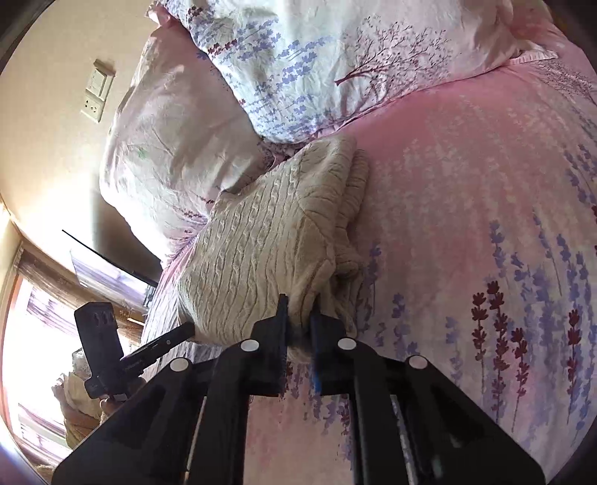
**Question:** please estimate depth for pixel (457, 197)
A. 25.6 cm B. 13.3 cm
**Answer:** B

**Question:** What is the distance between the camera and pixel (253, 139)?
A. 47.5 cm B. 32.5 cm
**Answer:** B

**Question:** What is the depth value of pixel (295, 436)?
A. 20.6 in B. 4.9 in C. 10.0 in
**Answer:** B

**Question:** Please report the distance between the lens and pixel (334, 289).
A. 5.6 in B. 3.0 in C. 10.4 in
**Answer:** A

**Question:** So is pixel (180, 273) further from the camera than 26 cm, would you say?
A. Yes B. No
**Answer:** A

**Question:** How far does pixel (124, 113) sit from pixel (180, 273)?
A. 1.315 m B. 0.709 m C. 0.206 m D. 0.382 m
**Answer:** D

